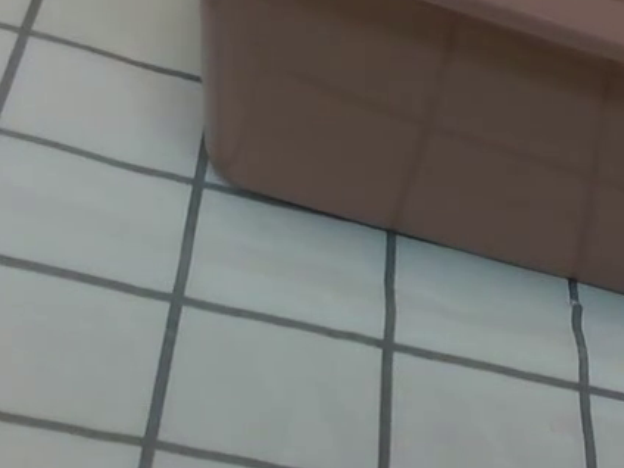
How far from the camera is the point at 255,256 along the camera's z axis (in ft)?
0.99

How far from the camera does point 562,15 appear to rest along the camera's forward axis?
0.24m

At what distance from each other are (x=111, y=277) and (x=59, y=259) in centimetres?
1.1

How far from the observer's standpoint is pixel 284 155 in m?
0.30

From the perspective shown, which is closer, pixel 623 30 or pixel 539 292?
pixel 623 30

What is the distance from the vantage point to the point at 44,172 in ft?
0.99

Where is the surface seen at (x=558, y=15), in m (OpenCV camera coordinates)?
(0.045, -0.040, 0.242)

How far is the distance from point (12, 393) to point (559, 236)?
0.13 meters

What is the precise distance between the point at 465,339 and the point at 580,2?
0.09 m

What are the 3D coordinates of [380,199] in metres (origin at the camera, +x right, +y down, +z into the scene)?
(0.016, -0.008, 0.307)

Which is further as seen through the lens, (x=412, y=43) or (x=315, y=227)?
(x=315, y=227)

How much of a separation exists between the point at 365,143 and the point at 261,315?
44mm

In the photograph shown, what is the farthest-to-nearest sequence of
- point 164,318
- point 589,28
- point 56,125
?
1. point 56,125
2. point 164,318
3. point 589,28

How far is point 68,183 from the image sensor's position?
0.30 metres

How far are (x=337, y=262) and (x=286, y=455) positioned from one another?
0.06 meters

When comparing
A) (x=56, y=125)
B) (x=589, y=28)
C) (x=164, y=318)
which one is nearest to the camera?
(x=589, y=28)

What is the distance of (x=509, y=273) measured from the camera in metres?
0.32

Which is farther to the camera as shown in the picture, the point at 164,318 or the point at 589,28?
the point at 164,318

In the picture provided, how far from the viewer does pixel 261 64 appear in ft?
0.91

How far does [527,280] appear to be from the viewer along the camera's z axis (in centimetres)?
31.9

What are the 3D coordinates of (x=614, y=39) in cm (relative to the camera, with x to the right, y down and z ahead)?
(5.5, -3.6, 24.2)

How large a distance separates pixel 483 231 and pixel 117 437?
103 mm

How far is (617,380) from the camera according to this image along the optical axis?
0.992 feet
